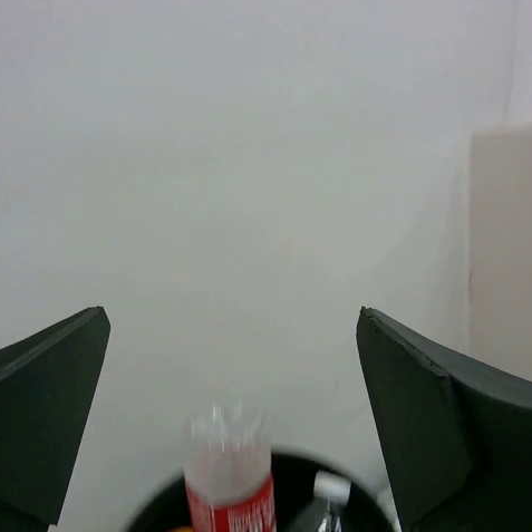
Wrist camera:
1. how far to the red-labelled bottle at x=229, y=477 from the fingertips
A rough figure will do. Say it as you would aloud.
Nineteen centimetres
